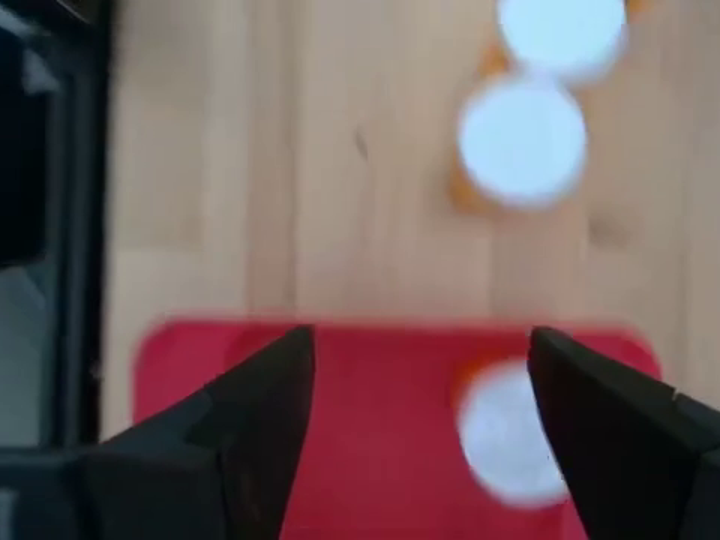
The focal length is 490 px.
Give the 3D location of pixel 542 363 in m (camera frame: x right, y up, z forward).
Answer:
(0.038, -0.020, 0.100)

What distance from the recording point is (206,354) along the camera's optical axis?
0.17 m

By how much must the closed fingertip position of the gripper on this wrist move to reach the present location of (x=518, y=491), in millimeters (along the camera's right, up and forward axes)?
(38, -56, 52)

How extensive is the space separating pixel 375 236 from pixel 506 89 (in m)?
0.09

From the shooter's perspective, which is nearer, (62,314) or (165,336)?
(165,336)

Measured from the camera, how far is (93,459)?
39 mm

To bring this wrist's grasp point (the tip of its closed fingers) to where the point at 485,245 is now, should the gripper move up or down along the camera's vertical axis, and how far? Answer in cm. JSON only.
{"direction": "up", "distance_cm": 3.0}

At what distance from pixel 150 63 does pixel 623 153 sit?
0.23 m

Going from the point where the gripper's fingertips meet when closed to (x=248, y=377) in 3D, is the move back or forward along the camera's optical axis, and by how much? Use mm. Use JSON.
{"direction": "back", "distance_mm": 27}

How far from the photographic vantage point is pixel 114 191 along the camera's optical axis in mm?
239

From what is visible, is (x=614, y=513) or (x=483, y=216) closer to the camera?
(x=614, y=513)

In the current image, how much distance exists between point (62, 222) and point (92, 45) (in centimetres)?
8.6

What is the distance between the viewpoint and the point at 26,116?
0.796 ft

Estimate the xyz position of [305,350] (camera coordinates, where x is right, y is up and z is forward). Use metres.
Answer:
(-0.011, -0.016, 0.095)

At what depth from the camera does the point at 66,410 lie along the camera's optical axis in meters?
0.23

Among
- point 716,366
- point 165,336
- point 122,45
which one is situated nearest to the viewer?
point 165,336

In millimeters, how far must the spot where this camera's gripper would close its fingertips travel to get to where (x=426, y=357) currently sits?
104

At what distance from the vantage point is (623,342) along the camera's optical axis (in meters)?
0.17

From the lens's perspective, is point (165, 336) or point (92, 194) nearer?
point (165, 336)

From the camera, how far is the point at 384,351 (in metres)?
0.21

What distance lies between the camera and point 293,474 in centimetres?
9.0

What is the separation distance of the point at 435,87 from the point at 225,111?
0.10 metres

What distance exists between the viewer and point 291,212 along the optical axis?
0.768ft

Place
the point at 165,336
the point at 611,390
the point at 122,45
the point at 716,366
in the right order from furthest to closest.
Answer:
the point at 122,45 → the point at 716,366 → the point at 165,336 → the point at 611,390

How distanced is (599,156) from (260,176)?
16.2 cm

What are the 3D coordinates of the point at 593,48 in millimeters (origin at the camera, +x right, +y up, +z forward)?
(80, 76, 163)

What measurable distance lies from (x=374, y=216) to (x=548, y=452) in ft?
0.41
